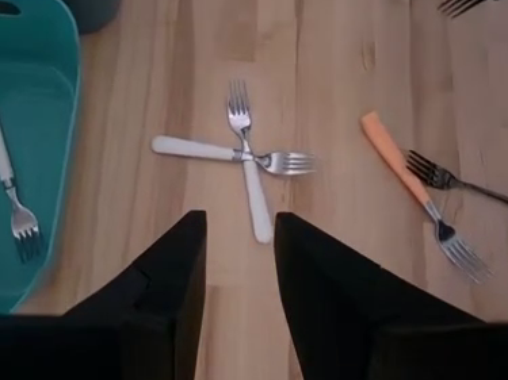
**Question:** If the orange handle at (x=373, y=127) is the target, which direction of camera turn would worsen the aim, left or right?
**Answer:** left

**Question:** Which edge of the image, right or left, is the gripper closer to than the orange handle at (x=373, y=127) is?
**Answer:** left

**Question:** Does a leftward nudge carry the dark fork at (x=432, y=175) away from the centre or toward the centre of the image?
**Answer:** toward the centre

